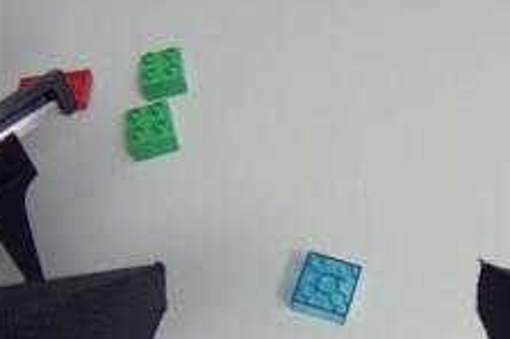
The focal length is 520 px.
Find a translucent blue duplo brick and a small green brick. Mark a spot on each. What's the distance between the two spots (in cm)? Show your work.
Translucent blue duplo brick: pixel (326, 285), depth ~ 27.3 cm
Small green brick: pixel (162, 76), depth ~ 35.3 cm
Difference across the image ~ 17.1 cm
Depth difference = 35.3 - 27.3 = 8.0 cm
Distance = sqrt(difference across the image**2 + depth difference**2) = sqrt(17.1**2 + 8.0**2) = 18.9 cm
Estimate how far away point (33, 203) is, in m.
0.31
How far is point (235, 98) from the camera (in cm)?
36.7
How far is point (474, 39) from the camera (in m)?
0.41
